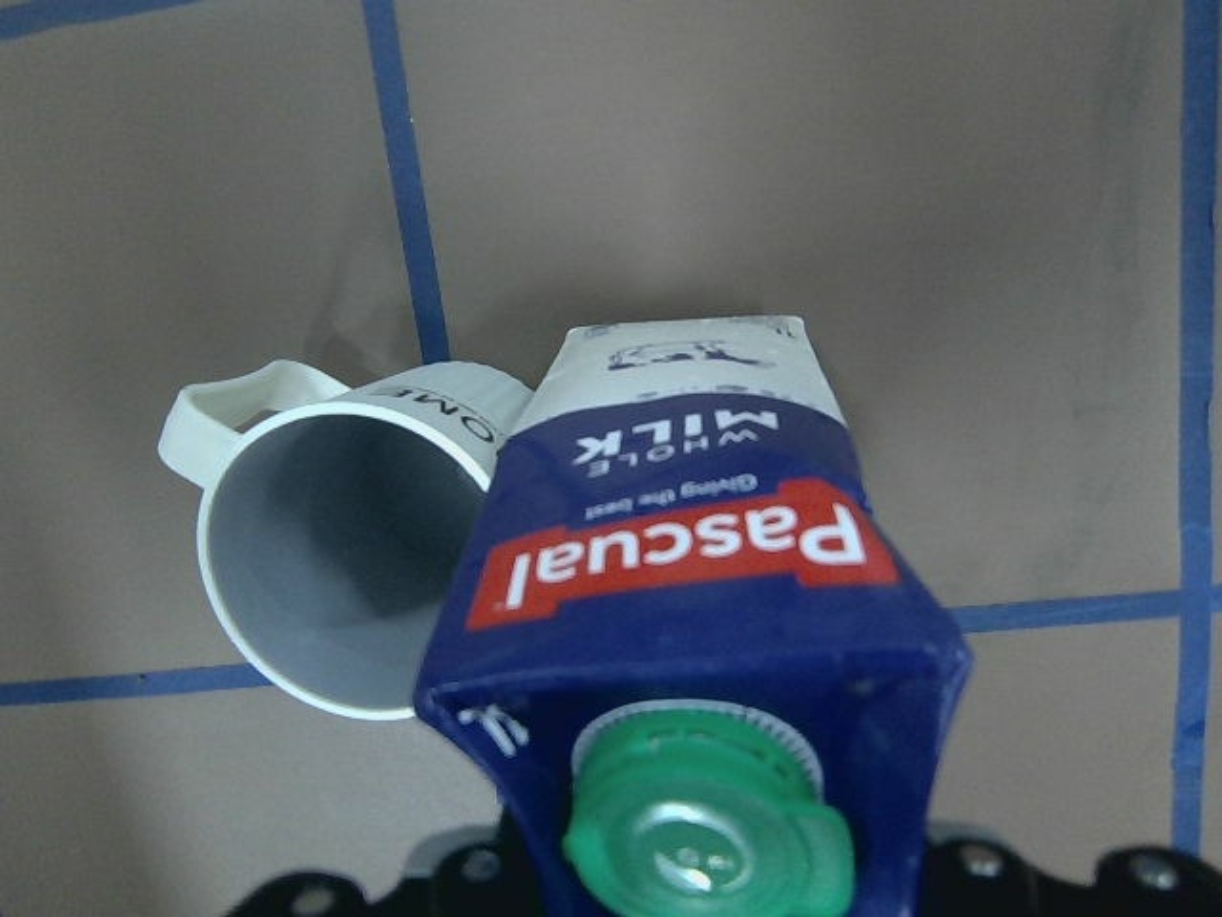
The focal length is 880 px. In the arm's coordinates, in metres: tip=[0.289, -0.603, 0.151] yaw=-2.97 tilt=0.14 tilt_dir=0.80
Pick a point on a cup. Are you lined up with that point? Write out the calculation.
Cup: at (340, 505)
Spot straight below the gripper: (701, 551)
Offset right in the image: about -0.114 m
Offset up in the image: about 0.023 m
Image right, in the arm's axes = (cos(yaw), sin(yaw)) = (cos(-2.97), sin(-2.97)) = (-0.985, -0.171)
Image up, in the arm's axes = (-sin(yaw), cos(yaw)) = (0.171, -0.985)
Move = offset right * image right + offset up * image up = -0.114 * (-0.985, -0.171) + 0.023 * (0.171, -0.985) = (0.116, -0.003) m
Target = tip + move = (0.289, -0.603) + (0.116, -0.003) = (0.405, -0.606) m
Length of the move = sqrt(0.116^2 + (-0.003)^2) = 0.116 m
Lined up (within 0.02 m)? 0.116 >= 0.02, so no
